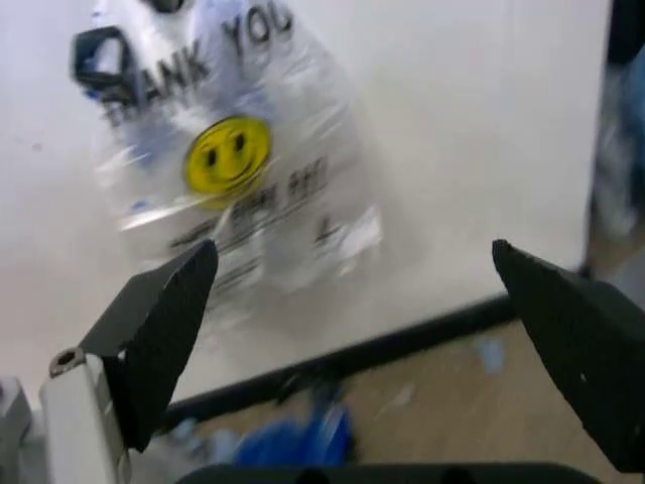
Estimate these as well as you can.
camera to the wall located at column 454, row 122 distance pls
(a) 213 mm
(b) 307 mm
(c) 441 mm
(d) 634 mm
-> (c)
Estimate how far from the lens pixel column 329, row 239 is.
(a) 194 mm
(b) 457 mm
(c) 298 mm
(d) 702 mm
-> (b)
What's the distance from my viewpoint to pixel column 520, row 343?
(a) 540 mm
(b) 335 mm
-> (a)
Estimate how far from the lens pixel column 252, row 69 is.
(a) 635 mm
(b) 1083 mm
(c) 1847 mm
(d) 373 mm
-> (d)
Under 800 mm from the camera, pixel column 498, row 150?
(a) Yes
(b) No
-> (a)
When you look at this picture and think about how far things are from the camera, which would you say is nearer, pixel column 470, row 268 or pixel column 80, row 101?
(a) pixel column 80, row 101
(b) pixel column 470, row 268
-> (a)
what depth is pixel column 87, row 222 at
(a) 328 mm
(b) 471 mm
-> (b)
